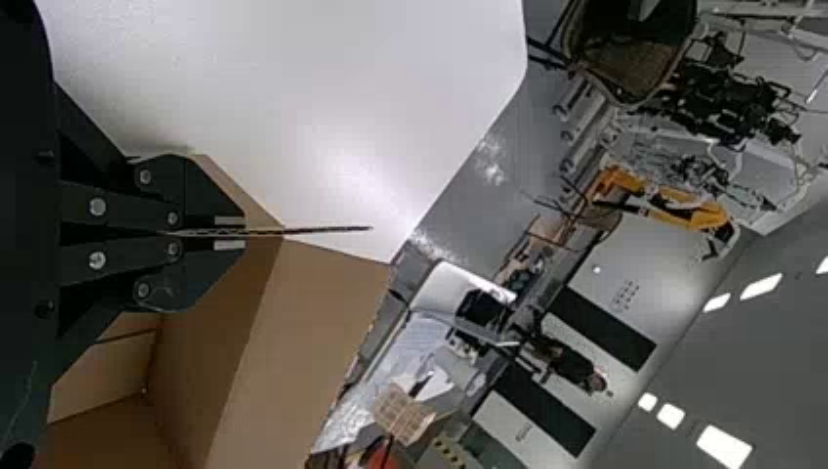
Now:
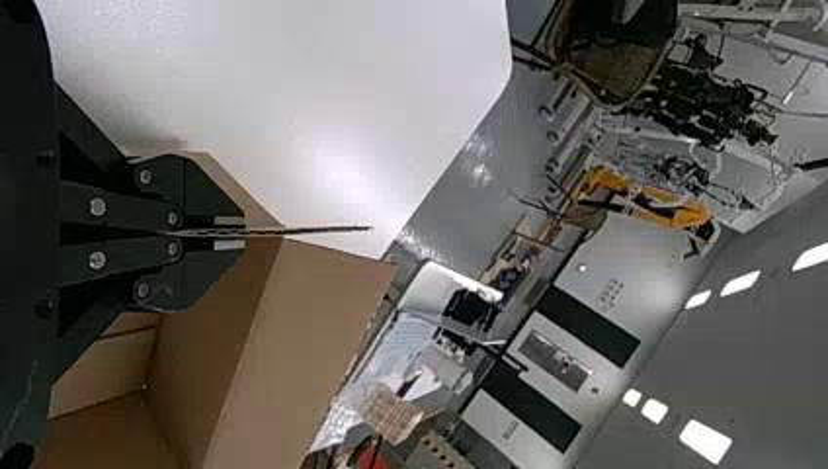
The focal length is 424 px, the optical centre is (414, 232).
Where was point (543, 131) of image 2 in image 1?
[557, 131]
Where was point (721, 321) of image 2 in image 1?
[740, 325]
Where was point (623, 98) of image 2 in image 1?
[640, 97]
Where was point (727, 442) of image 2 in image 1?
[747, 448]
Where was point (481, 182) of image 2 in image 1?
[494, 182]
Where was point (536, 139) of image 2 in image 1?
[549, 139]
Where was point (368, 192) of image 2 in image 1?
[381, 190]
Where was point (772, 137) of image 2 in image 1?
[795, 136]
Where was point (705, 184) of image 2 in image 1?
[725, 185]
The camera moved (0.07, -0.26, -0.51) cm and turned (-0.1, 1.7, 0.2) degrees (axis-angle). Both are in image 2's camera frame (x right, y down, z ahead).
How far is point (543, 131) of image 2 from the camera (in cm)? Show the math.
Match in image 1: (557, 131)
Lens distortion: small
Without the rotation = (557, 131) rotated by (0.1, -1.7, -0.2) degrees = (543, 131)
Parallax in x = 543 − 543 = 0 px, too small to triangulate
Depth ≈ 362.7 cm
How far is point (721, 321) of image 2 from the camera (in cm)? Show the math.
Match in image 1: (740, 325)
Lens distortion: small
Without the rotation = (740, 325) rotated by (0.1, -1.7, -0.2) degrees = (721, 321)
Parallax in x = 721 − 721 = 0 px, too small to triangulate
Depth ≈ 600.1 cm
